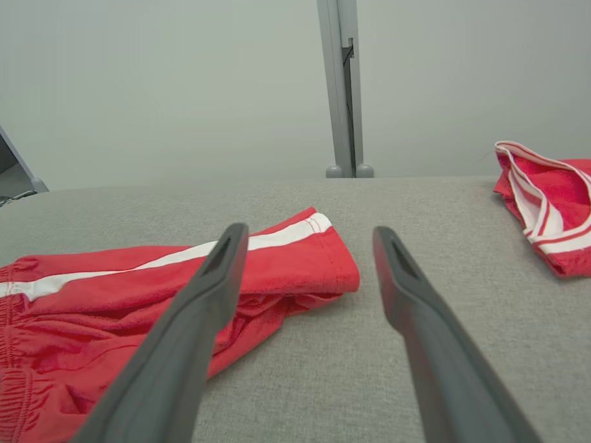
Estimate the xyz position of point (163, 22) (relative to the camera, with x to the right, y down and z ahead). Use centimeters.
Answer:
(-26.4, -40.0, 63.5)

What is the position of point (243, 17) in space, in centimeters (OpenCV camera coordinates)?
(-9.8, -38.6, 59.1)

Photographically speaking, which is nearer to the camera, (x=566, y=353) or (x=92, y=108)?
(x=566, y=353)

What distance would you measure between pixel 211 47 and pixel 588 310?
708 millimetres

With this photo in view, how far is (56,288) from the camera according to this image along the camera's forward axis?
0.27 meters

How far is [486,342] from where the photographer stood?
0.20m

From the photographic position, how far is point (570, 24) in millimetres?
461

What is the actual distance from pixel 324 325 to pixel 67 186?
1.09 meters

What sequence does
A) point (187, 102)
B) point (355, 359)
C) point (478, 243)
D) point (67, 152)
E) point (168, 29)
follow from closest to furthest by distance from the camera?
point (355, 359) → point (478, 243) → point (168, 29) → point (187, 102) → point (67, 152)

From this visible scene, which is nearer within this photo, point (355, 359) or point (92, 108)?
point (355, 359)

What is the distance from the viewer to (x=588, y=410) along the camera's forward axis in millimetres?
162

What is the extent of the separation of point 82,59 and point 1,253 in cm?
53.6

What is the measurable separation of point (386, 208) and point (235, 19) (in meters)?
0.50

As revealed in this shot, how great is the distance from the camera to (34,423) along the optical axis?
17.5 cm

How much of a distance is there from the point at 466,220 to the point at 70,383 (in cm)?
34.2

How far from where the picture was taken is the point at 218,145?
776 millimetres

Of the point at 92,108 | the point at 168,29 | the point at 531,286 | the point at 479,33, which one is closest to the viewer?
the point at 531,286

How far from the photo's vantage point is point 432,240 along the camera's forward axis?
0.955 feet

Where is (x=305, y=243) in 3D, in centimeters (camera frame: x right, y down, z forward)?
(0.8, 1.7, 25.2)

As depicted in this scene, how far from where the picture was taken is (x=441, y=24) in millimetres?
514

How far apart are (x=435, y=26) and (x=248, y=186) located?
42.0 centimetres

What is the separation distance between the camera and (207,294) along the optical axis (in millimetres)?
79

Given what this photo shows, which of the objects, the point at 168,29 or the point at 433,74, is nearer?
the point at 433,74
